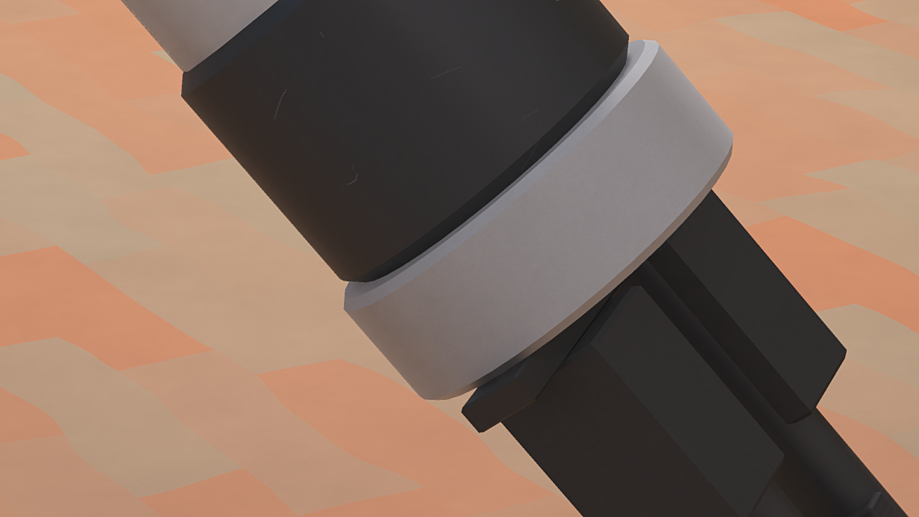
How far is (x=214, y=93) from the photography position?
0.53 metres

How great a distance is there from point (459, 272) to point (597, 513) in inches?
2.29

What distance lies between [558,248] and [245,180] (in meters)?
0.84

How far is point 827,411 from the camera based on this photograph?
111.5 cm

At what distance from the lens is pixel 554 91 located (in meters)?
0.52

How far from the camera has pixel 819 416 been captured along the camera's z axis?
0.57m

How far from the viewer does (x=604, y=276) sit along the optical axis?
0.52m

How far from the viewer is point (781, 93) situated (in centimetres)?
149.0

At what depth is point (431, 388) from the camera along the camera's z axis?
0.54 m

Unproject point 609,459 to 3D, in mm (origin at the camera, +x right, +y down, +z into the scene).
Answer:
(28, 37, 541)

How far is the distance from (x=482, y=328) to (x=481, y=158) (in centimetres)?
3.1

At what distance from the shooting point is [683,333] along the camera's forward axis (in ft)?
1.85

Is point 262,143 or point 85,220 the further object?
point 85,220

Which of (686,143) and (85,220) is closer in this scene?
(686,143)

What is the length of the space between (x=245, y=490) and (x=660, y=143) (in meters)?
0.53

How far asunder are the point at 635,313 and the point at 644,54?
4.8 cm

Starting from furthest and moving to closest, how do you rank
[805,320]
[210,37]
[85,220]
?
1. [85,220]
2. [805,320]
3. [210,37]

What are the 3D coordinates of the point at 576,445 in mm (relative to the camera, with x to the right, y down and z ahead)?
(22, 34, 543)

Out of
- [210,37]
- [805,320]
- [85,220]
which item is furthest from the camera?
[85,220]

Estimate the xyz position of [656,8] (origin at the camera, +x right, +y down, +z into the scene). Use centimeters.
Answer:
(10.9, -13.8, 163.2)

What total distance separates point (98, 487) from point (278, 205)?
508 mm

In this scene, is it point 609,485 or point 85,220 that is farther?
point 85,220

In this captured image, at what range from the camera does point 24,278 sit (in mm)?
1226
